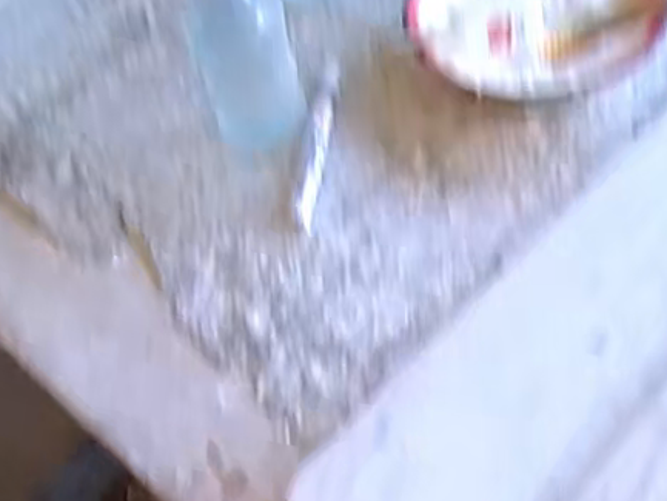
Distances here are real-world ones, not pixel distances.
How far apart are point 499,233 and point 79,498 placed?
698 millimetres

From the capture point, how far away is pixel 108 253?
0.673m

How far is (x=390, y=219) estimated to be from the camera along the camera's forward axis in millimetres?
648

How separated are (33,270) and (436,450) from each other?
301mm

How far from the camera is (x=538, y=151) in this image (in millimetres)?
662

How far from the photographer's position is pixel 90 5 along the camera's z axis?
2.689 feet

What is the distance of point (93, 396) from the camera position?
1.977ft

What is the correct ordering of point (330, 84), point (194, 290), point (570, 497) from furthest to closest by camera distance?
point (330, 84), point (194, 290), point (570, 497)

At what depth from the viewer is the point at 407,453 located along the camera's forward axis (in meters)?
0.537

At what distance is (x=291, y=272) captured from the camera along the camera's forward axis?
2.084ft

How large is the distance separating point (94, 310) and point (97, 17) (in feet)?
0.915

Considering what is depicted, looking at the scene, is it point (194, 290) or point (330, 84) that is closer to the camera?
point (194, 290)

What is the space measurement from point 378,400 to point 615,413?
129 mm

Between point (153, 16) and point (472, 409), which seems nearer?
point (472, 409)

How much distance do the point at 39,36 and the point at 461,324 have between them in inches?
16.91

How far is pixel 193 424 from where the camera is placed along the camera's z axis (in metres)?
0.584

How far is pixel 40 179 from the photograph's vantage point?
2.331 feet

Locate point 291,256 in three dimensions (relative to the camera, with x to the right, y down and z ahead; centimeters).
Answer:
(-2.6, 0.4, 64.3)

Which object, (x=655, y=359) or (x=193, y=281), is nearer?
(x=655, y=359)

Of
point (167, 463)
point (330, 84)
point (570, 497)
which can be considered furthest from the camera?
point (330, 84)

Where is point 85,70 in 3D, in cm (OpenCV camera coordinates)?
(-18.7, -13.6, 78.3)

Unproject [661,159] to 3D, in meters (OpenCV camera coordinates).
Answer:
(0.206, -0.057, 0.634)

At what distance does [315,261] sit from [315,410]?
0.345 feet
